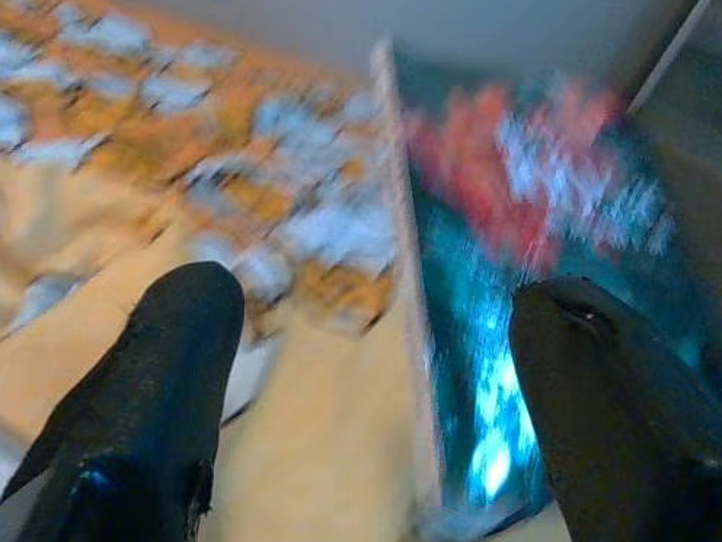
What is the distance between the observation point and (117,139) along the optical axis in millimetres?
664

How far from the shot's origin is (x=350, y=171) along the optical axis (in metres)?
0.834

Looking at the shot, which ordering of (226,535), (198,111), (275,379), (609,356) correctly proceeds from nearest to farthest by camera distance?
(609,356) → (226,535) → (275,379) → (198,111)

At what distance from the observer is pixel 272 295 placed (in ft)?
1.690

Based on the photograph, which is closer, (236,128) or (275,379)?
(275,379)

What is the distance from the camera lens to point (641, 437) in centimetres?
6.7

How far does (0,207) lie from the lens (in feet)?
1.417

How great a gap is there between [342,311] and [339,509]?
20.1cm

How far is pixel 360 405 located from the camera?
46.1 centimetres

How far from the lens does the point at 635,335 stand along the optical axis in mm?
77

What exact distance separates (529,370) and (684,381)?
0.028 m

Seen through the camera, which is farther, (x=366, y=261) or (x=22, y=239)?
(x=366, y=261)

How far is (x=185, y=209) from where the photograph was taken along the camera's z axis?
595 mm

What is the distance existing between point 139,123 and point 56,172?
0.893 ft

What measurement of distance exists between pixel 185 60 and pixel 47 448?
1027 millimetres

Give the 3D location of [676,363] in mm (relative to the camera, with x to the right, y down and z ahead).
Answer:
(38, 11, 73)

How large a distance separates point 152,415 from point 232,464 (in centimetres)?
34.1

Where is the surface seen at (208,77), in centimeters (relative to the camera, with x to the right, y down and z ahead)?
(-25.0, -31.7, 94.8)

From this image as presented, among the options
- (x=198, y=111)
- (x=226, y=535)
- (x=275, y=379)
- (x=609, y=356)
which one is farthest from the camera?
(x=198, y=111)

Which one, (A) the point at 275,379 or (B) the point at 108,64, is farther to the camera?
(B) the point at 108,64

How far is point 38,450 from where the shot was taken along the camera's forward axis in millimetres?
61

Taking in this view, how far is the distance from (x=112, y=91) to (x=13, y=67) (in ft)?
0.409

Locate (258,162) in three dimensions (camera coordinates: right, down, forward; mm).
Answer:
(-134, -140, 757)
